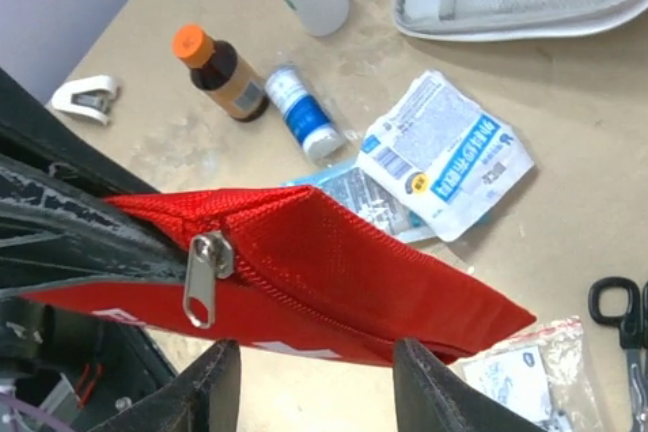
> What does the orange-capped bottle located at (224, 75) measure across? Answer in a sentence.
In reality, the orange-capped bottle located at (224, 75) is 4.1 centimeters wide.
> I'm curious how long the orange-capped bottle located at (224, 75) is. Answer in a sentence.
A ruler laid along the orange-capped bottle located at (224, 75) would read about 9.8 centimeters.
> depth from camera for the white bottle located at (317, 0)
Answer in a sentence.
The distance between the camera and the white bottle located at (317, 0) comes out to 47.8 centimeters.
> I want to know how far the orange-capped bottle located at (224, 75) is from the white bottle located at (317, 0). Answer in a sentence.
Measured in 3D, the distance from the orange-capped bottle located at (224, 75) to the white bottle located at (317, 0) is 9.7 centimeters.
